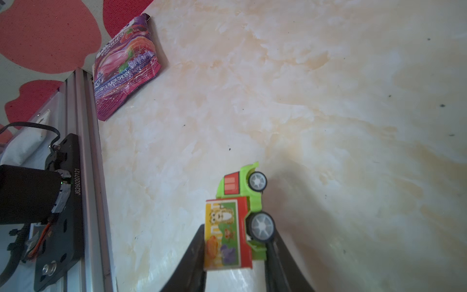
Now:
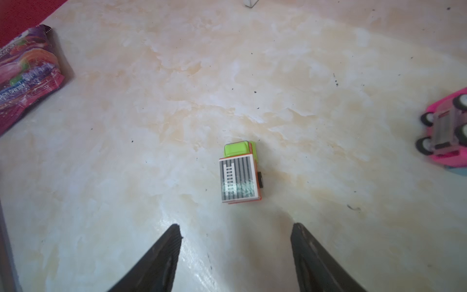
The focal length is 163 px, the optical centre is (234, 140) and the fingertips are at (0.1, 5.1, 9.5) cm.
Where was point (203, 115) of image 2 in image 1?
[335, 131]
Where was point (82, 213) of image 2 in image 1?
[173, 221]
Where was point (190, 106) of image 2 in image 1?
[311, 115]
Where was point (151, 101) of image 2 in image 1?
[253, 101]
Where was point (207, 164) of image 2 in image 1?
[344, 210]
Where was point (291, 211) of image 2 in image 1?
out of view
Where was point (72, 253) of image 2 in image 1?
[161, 265]
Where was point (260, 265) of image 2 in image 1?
out of view
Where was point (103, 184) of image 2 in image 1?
[195, 193]
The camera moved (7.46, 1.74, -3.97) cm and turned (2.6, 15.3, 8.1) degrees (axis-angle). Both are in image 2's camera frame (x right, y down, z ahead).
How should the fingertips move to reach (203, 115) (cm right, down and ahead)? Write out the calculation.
In image 1: (335, 131)
Lens distortion: small
Without the rotation = (335, 131) rotated by (-2.6, -15.3, -8.1) degrees = (281, 129)
Disparity in x = 281 - 203 = 78 px
Pixels from centre = 281 - 234 = 47 px
Depth = (focal length * move right - pixels from centre * move ahead) / disparity = (163 * 7.46 - 47 * (-3.97)) / 78 = (1215.98 - (-186.59)) / 78 = 1402.57 / 78 = 18.0 cm
Right of the camera: about -3.4 cm
Down from the camera: about -2.6 cm
Offset = (right, down, depth) - fingertips = (-3.4, -2.6, 18.0) - (0.1, 5.1, 9.5) = (-3.5, -7.7, 8.5) cm
Is that point where the fingertips would close? no
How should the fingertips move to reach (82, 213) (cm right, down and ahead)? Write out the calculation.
In image 1: (173, 221)
Lens distortion: small
Without the rotation = (173, 221) rotated by (-2.6, -15.3, -8.1) degrees = (130, 256)
Disparity in x = 130 - 82 = 48 px
Pixels from centre = 130 - 234 = -104 px
Depth = (focal length * move right - pixels from centre * move ahead) / disparity = (163 * 7.46 - (-104) * (-3.97)) / 48 = (1215.98 - 412.88) / 48 = 803.1 / 48 = 16.7 cm
Right of the camera: about -15.6 cm
Down from the camera: about 6.9 cm
Offset = (right, down, depth) - fingertips = (-15.6, 6.9, 16.7) - (0.1, 5.1, 9.5) = (-15.7, 1.8, 7.2) cm
Is that point where the fingertips would close? no
